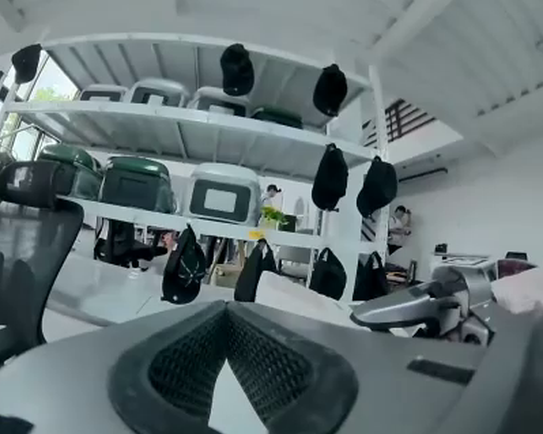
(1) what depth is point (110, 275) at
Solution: 87.2cm
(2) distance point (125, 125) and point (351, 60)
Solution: 188.9cm
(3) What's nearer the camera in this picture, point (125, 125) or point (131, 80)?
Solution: point (125, 125)
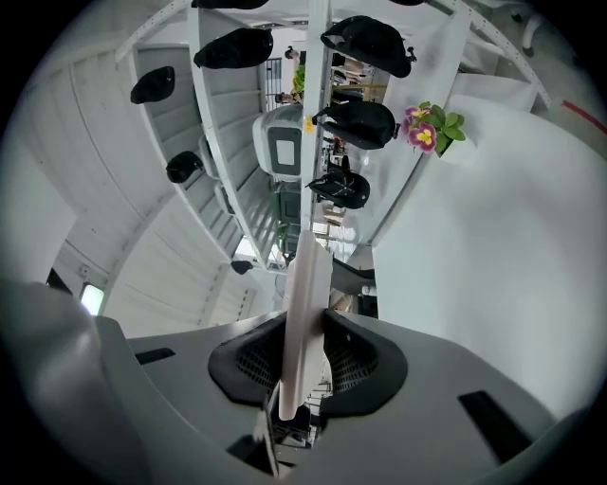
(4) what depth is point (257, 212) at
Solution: 112.1cm
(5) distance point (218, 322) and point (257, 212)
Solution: 321.3cm
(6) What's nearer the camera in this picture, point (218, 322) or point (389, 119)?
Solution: point (389, 119)
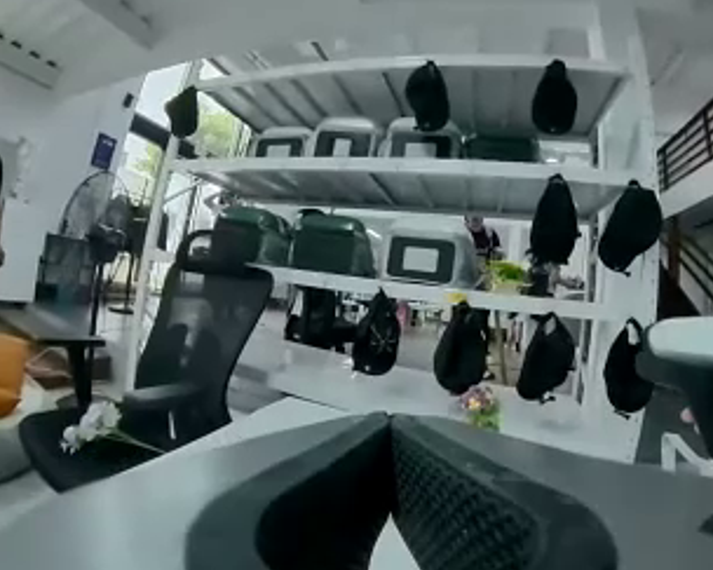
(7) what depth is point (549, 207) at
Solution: 91.8cm
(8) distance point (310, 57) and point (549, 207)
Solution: 396.9cm
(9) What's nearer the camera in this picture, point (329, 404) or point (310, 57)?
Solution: point (329, 404)
